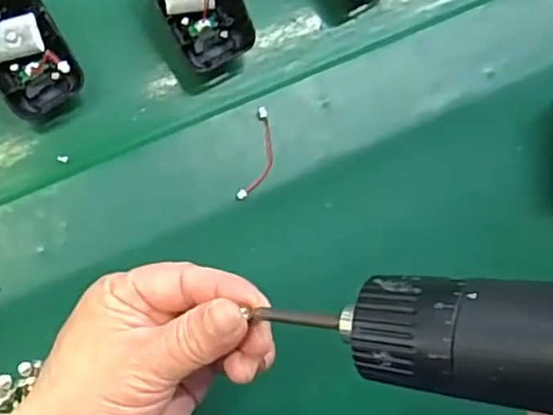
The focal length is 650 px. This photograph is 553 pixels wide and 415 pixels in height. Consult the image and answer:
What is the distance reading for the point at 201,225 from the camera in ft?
1.172

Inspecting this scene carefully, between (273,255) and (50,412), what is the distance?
0.159 metres

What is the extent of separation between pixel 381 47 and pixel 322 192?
93 mm

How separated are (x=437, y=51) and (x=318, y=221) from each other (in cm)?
12.4

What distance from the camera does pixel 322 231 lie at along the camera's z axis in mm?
367

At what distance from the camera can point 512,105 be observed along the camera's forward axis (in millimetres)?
399

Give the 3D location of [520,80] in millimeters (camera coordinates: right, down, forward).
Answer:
(141, -73, 400)

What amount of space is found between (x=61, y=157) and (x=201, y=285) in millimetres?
154

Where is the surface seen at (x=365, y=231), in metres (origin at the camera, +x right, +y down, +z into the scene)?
(0.049, 0.015, 0.371)

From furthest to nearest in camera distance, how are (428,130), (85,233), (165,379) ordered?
(428,130) > (85,233) > (165,379)

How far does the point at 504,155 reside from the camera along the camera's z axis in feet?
1.292

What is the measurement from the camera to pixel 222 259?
357 millimetres

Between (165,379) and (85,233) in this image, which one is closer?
(165,379)

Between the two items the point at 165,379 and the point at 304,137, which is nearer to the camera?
the point at 165,379

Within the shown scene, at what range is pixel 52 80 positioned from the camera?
35.1 centimetres

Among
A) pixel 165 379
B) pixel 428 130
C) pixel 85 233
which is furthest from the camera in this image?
pixel 428 130

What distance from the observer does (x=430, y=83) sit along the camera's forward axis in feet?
1.283

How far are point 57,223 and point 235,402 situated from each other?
5.52 inches

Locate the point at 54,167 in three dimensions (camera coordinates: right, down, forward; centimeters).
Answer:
(-12.4, -2.2, 35.4)

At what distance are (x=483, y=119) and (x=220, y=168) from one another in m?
0.157

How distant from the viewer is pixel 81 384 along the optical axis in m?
0.236

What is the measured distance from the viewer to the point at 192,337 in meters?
0.235

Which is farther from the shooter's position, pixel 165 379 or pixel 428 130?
pixel 428 130
